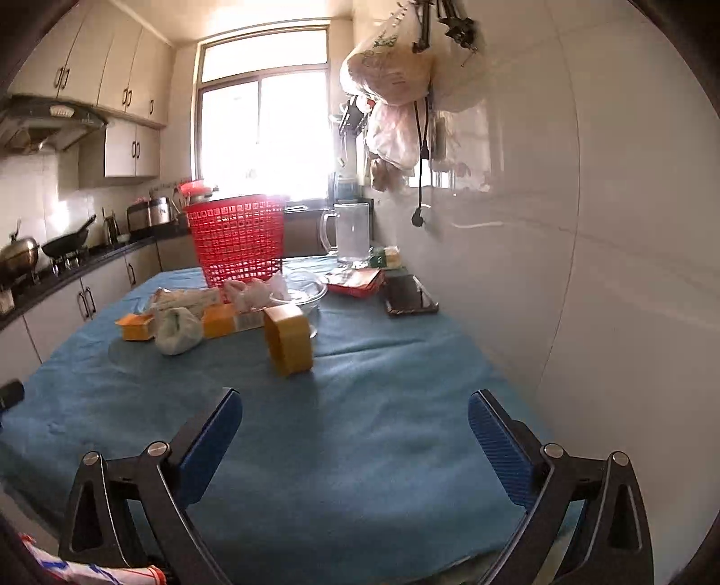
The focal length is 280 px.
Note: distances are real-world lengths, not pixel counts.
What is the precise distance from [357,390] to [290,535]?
14.7cm

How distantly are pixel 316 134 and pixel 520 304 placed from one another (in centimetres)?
206.7

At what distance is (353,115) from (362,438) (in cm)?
169.6

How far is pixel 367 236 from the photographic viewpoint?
0.629 m

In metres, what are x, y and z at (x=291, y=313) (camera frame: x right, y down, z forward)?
(-0.062, 0.002, 0.264)

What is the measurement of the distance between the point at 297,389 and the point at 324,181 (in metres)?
2.061

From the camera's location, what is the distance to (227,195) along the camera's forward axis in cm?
191.8

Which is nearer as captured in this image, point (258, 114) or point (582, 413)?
point (582, 413)

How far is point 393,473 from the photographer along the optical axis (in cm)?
16.5

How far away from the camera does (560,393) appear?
0.304 meters

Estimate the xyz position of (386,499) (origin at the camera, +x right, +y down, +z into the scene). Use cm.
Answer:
(2.0, 11.9, 14.6)

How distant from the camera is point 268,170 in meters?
1.901

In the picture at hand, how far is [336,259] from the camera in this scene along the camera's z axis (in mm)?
711

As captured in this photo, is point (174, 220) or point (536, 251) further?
point (174, 220)

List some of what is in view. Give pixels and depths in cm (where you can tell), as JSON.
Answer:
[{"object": "dark phone", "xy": [409, 295], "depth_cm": 44.4}, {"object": "glass mug", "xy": [350, 233]}, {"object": "yellow-brown box", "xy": [289, 339], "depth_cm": 25.0}, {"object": "crumpled white wad", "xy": [178, 331], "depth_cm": 29.3}]

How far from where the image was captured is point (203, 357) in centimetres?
30.1

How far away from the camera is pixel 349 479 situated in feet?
0.529

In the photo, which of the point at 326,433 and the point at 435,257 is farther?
the point at 435,257
